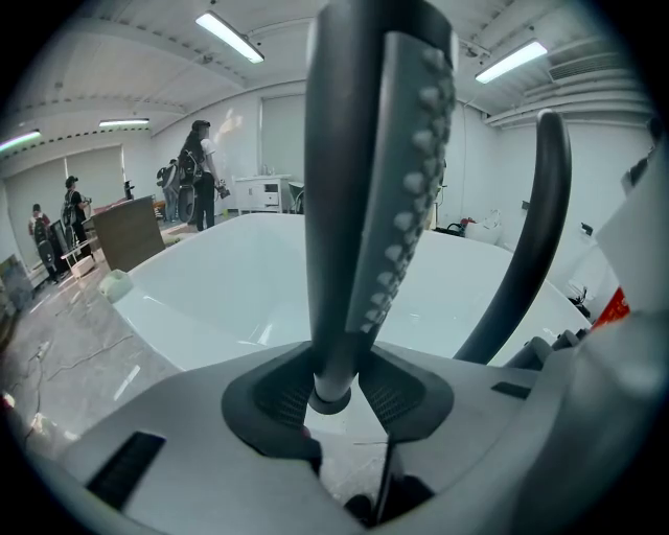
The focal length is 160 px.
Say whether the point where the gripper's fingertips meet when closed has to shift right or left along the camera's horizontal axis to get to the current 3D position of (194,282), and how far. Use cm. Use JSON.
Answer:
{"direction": "left", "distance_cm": 64.7}

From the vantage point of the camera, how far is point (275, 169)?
4.250m

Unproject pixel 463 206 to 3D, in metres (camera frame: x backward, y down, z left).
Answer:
(-3.886, -1.837, -3.783)

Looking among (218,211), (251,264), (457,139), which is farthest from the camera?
(218,211)

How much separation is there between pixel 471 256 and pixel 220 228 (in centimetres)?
151.1

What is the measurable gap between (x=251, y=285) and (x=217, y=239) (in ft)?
1.160

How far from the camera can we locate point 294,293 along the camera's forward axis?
111.9 centimetres

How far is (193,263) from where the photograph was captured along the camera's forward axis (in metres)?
0.558

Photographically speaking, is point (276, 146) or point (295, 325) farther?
point (276, 146)

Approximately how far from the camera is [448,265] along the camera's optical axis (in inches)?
35.76

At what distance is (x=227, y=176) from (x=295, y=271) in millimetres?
5540

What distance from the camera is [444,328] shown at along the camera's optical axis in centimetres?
97.8

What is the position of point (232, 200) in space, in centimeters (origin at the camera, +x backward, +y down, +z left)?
(-455.3, -227.4, 359.6)

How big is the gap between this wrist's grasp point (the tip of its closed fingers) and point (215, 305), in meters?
0.843

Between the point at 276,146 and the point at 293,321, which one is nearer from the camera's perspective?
the point at 293,321

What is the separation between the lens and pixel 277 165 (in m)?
4.194

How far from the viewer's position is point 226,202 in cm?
457.3

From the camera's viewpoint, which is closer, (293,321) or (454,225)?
(293,321)

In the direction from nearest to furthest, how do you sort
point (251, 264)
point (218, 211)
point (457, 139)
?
point (251, 264) < point (457, 139) < point (218, 211)

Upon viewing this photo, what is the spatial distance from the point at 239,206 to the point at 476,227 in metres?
6.605

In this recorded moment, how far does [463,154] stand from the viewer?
3258 millimetres

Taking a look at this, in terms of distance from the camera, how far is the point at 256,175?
4183 millimetres

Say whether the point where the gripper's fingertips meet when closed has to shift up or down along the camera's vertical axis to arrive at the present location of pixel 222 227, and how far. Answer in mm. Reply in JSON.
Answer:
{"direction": "up", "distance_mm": 264}

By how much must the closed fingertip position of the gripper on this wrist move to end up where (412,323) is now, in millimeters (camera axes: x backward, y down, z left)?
(-928, 353, -520)

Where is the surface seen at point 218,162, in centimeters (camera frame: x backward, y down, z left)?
(-397.1, -350.3, 399.8)

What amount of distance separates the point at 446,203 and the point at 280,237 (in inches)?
195.13

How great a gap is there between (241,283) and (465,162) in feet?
19.179
